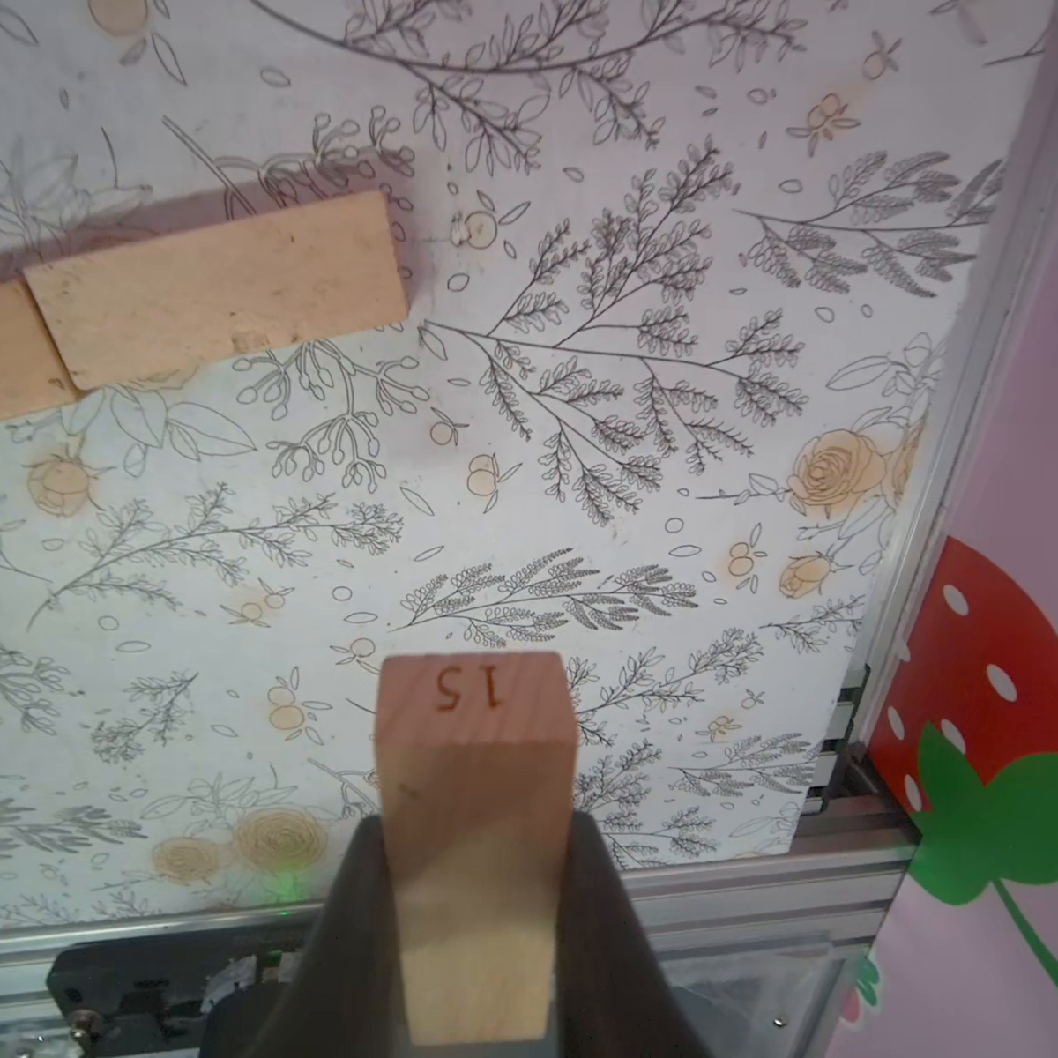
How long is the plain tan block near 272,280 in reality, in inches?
4 in

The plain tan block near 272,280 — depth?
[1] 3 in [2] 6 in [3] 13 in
2

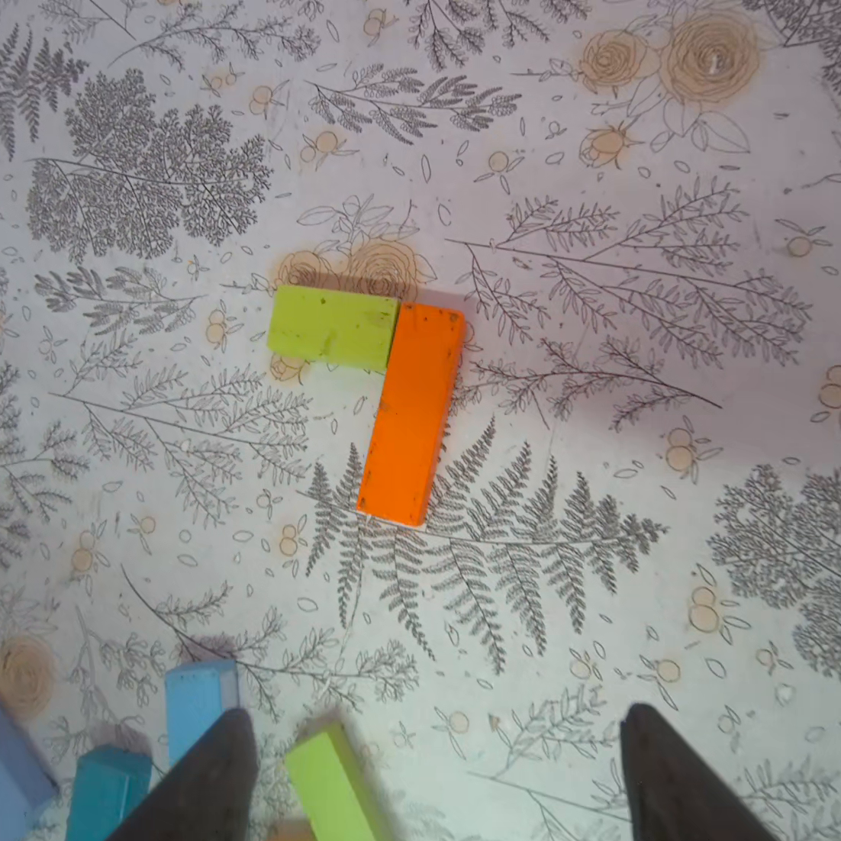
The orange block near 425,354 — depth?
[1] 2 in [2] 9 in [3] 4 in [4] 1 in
2

